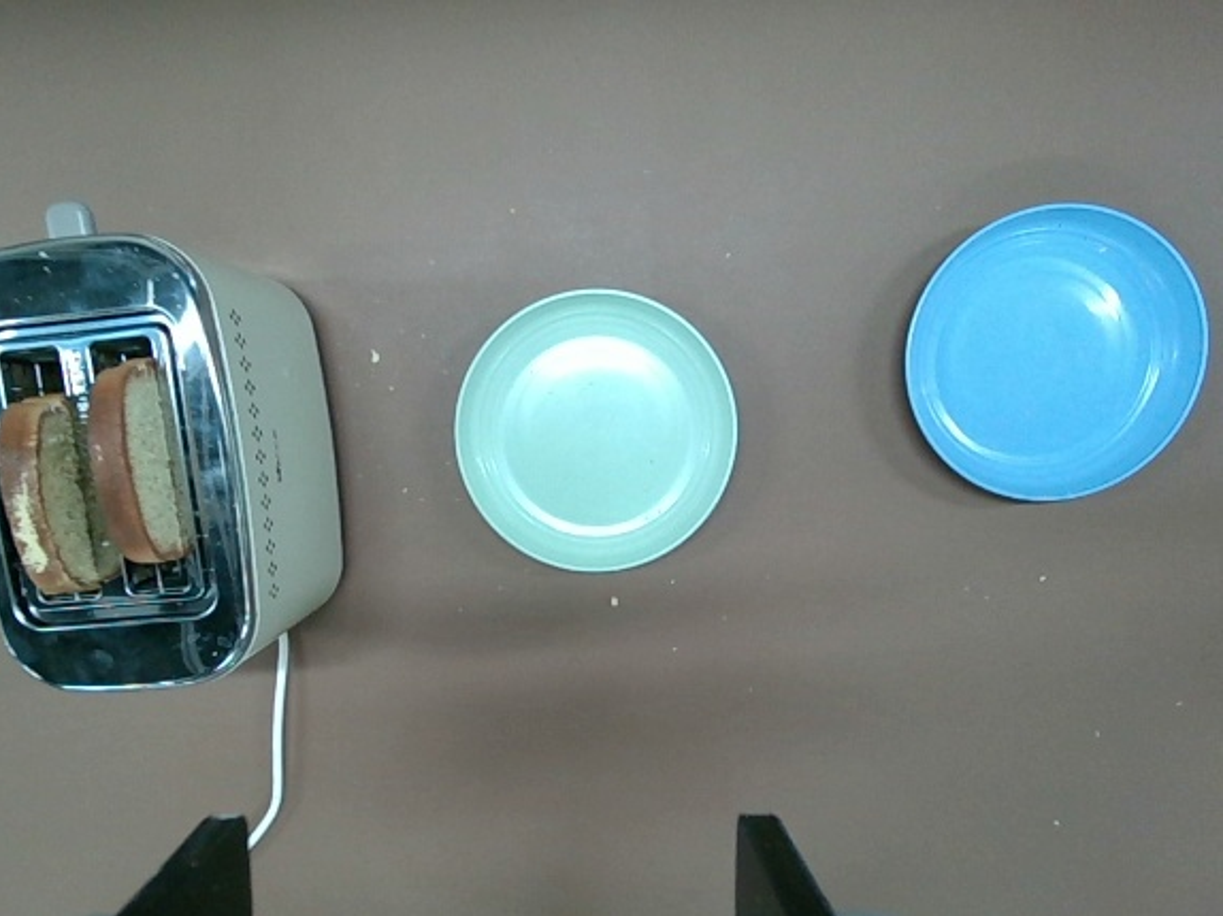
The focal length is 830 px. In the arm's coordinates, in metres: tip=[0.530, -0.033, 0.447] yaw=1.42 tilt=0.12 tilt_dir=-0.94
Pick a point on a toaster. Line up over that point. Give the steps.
Toaster: at (56, 309)
Spot straight below the gripper: (585, 500)
Offset right in the image ≈ -0.273 m
Offset up in the image ≈ 0.130 m
Image right, in the arm's axes = (cos(yaw), sin(yaw)) = (cos(1.42), sin(1.42)) = (0.150, 0.989)
Image up, in the arm's axes = (-sin(yaw), cos(yaw)) = (-0.989, 0.150)
Move = offset right · image right + offset up · image up = -0.273 · (0.150, 0.989) + 0.130 · (-0.989, 0.150) = (-0.170, -0.250) m
Target = tip + move = (0.530, -0.033) + (-0.170, -0.250) = (0.360, -0.283) m
Length of the move = √((-0.170)² + (-0.250)²) = 0.302 m
Lined up already (within 0.02 m)? 0.302 ≥ 0.02, so no
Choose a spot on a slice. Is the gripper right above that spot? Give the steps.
Slice: at (131, 437)
Spot straight below the gripper: (585, 500)
Offset right in the image ≈ -0.216 m
Offset up in the image ≈ 0.064 m
Image right, in the arm's axes = (cos(yaw), sin(yaw)) = (cos(1.42), sin(1.42)) = (0.150, 0.989)
Image up, in the arm's axes = (-sin(yaw), cos(yaw)) = (-0.989, 0.150)
Move = offset right · image right + offset up · image up = -0.216 · (0.150, 0.989) + 0.064 · (-0.989, 0.150) = (-0.096, -0.204) m
Target = tip + move = (0.530, -0.033) + (-0.096, -0.204) = (0.434, -0.237) m
Length of the move = √((-0.096)² + (-0.204)²) = 0.225 m
Lined up (within 0.02 m)? 0.225 ≥ 0.02, so no
